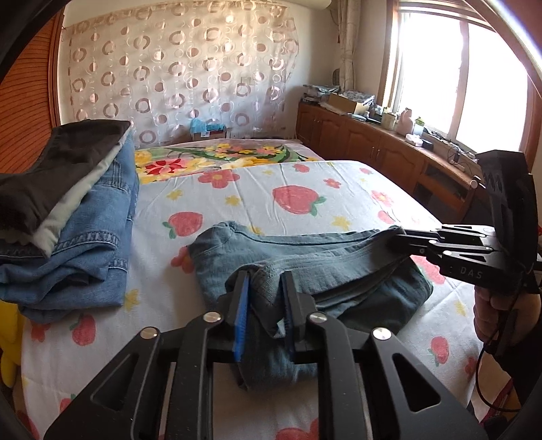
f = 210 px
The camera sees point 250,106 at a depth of 1.640 m.
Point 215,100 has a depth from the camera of 1.499 m.
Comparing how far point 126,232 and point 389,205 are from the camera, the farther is point 389,205.
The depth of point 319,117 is 1.610 m.
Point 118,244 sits 0.149 m from the camera.
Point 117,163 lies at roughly 0.194 m from the camera.
